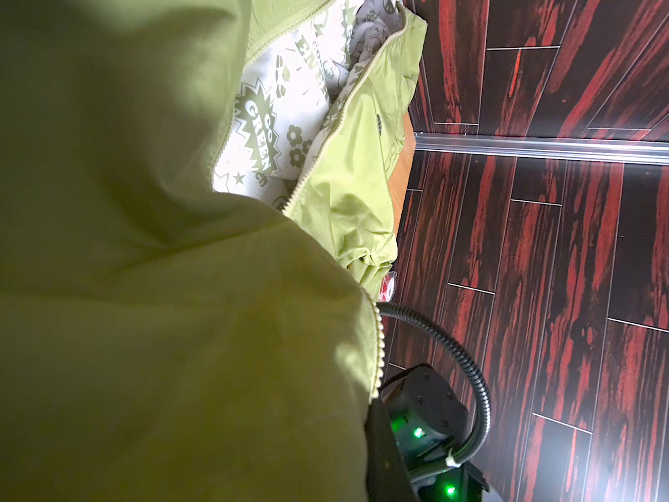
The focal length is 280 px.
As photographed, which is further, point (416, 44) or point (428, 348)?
point (428, 348)

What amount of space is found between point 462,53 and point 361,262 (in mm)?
395

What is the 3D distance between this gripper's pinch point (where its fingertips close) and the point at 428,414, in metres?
0.168

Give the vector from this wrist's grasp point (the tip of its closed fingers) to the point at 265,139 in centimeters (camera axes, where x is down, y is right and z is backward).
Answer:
(-13.7, -6.3, -14.4)

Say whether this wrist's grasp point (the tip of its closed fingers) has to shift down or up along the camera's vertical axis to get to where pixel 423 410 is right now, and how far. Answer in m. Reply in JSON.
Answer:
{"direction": "down", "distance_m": 0.072}

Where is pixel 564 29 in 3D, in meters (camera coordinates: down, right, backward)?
(-0.309, 0.344, -0.395)

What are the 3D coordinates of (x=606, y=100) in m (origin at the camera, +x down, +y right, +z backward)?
(-0.265, 0.510, -0.486)

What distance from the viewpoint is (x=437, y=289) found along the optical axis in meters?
0.706

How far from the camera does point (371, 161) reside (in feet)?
1.140

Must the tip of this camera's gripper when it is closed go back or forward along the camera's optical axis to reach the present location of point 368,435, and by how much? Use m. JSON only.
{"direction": "back", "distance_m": 0.018}

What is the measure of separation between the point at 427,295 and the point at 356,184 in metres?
0.468

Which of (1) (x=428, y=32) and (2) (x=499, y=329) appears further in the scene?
(2) (x=499, y=329)

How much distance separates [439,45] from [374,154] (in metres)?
0.303

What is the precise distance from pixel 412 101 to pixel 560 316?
56.9 centimetres

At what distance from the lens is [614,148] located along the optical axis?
584 millimetres

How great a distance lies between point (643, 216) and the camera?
0.555m

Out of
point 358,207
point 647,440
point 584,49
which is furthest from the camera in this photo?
point 647,440

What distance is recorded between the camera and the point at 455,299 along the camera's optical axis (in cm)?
68.4

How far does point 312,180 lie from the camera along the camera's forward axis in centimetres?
28.8

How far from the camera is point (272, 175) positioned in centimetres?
26.2

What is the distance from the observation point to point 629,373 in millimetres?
518

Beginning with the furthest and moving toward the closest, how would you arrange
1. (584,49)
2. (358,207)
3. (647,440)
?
(647,440) > (584,49) > (358,207)

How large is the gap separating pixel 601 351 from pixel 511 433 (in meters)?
0.253

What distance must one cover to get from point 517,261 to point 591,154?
0.935ft

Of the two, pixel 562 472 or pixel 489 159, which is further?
pixel 489 159

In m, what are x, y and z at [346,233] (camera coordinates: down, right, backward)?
(-0.021, 0.018, -0.369)

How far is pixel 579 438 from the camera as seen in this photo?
0.535 meters
